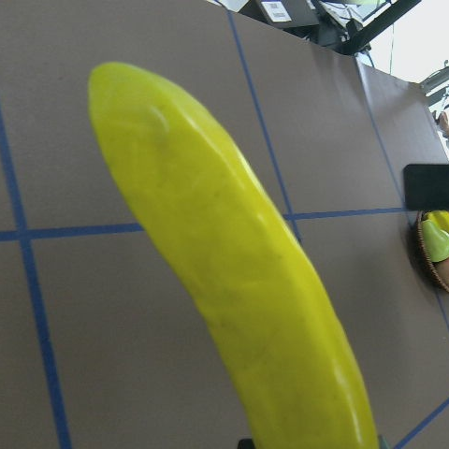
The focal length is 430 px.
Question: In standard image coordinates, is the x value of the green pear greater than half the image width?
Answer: yes

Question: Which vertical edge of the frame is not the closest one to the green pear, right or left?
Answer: left

